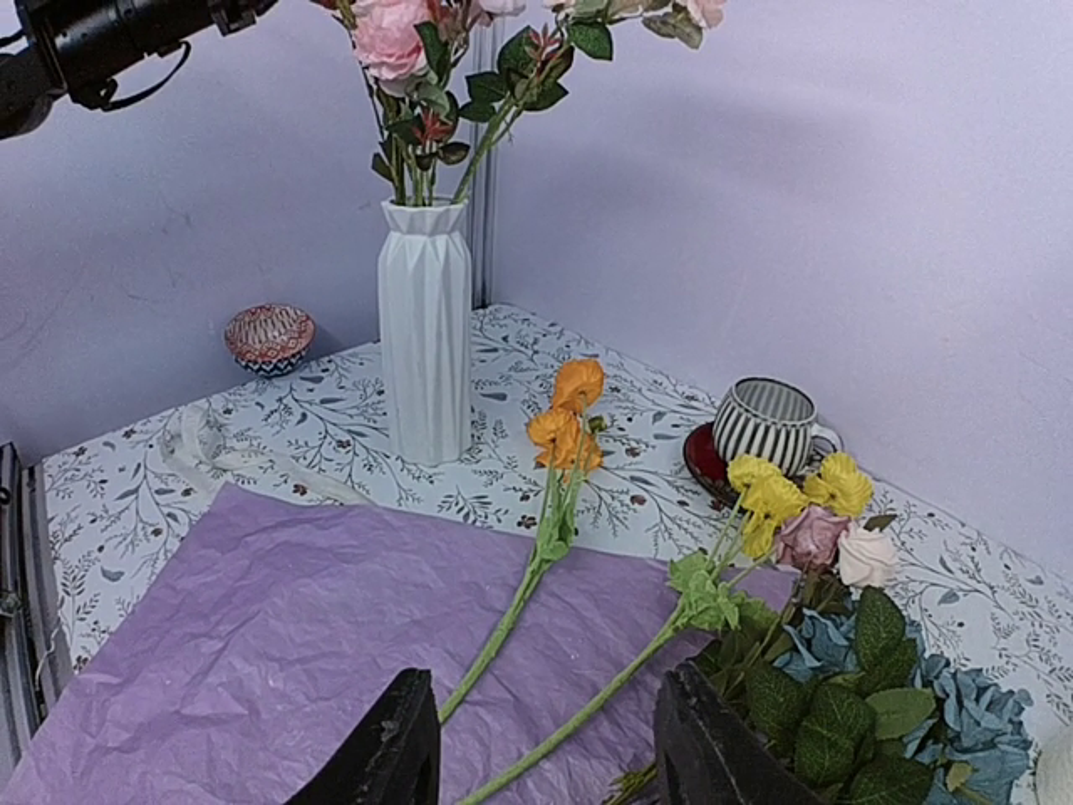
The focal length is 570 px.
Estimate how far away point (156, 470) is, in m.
0.480
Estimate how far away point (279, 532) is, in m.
0.429
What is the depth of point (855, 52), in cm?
41.6
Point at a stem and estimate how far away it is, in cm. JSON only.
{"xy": [673, 628], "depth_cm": 34.9}
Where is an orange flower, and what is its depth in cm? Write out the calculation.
Pixel: (579, 384)
Edges: (555, 381), (603, 389)
Span in the image = √((603 − 555)² + (389 − 381)²) = 49 px
Real span ≈ 5.0 cm
Depth = focal length × real span / span in the image = 570 × 5.0 / 49 = 58.2 cm
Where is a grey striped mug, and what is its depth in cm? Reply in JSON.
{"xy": [765, 418], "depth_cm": 48.0}
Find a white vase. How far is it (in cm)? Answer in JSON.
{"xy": [426, 264], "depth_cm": 43.4}
